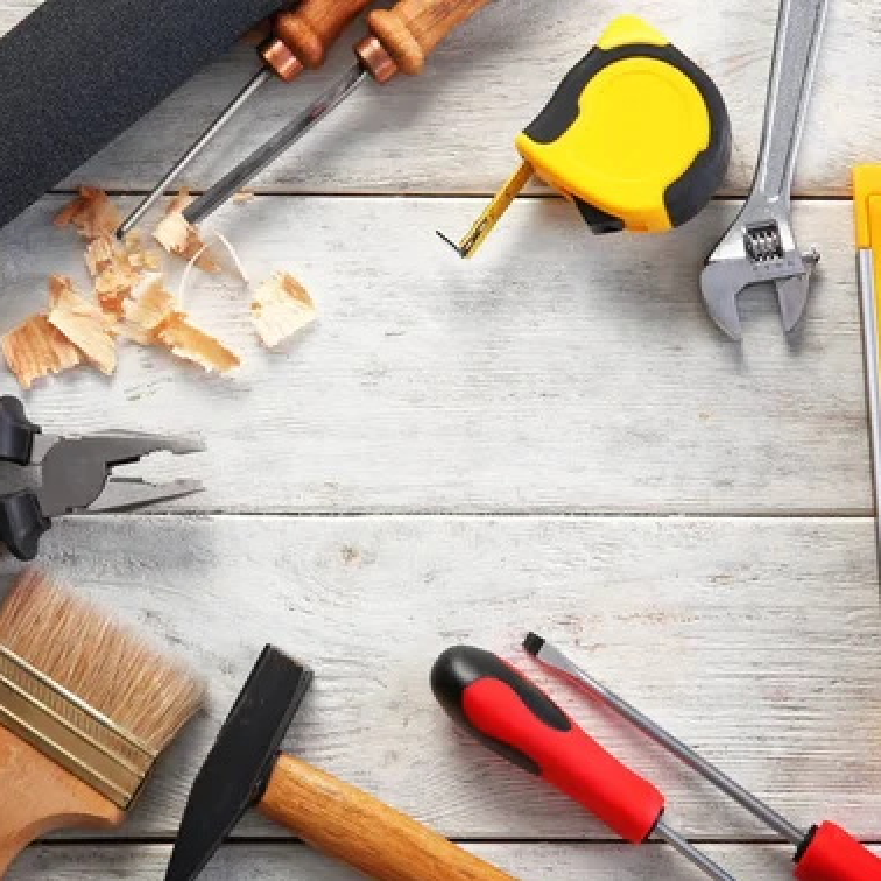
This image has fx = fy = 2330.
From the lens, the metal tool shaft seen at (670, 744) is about 85.5 centimeters away.
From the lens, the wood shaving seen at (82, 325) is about 87.6 centimeters away.
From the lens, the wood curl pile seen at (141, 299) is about 87.7 centimeters away.
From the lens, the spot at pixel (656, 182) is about 84.9 centimeters away.
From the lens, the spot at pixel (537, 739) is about 83.1 centimeters away.
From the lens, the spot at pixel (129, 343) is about 87.9 centimeters away.
